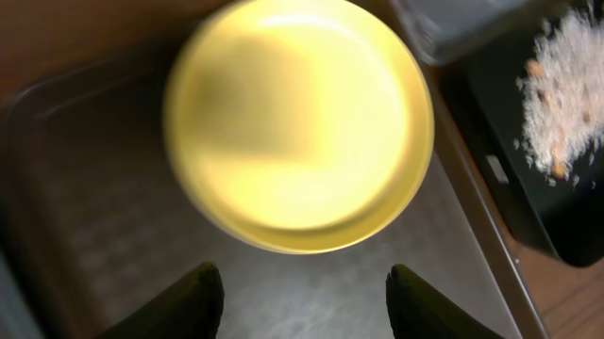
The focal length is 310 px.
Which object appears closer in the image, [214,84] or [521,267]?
[214,84]

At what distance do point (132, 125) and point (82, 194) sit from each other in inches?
2.22

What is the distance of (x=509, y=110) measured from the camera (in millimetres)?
268

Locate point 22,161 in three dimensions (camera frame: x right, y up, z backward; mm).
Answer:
(-184, 6, -198)

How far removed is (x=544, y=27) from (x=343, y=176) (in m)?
0.24

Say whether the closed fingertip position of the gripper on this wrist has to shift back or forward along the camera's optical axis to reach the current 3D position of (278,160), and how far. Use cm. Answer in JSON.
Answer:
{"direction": "forward", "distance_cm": 13.1}

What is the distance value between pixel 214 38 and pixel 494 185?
0.24m

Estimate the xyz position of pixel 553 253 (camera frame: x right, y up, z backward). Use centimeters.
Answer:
(18.5, -6.2, -22.5)

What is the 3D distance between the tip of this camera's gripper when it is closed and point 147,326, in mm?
48

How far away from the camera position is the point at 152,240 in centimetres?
21.0

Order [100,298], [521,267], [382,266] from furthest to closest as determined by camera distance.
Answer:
[521,267], [382,266], [100,298]

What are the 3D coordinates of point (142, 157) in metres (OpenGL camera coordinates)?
(-0.113, 0.009, -0.212)

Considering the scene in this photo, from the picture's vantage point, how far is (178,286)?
0.244 ft

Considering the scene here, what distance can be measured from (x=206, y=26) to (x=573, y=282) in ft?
1.25

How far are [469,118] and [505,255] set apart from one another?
12.0 centimetres

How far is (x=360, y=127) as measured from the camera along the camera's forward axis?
240 mm

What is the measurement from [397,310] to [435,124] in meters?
0.20

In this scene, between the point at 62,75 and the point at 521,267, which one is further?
the point at 521,267

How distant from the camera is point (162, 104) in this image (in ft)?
0.71

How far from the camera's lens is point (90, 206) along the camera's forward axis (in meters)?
0.20

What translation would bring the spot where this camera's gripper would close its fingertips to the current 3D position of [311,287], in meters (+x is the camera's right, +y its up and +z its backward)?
(0.006, -0.054, -0.133)

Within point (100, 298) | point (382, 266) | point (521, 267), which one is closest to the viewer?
point (100, 298)

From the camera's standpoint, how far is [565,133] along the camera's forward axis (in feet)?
0.91

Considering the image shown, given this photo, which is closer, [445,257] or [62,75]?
[62,75]

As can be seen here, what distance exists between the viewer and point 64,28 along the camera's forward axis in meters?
0.21

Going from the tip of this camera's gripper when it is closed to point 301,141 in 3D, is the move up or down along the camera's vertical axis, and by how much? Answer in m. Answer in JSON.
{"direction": "up", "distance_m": 0.055}

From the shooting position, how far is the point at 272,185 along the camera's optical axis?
0.22 meters
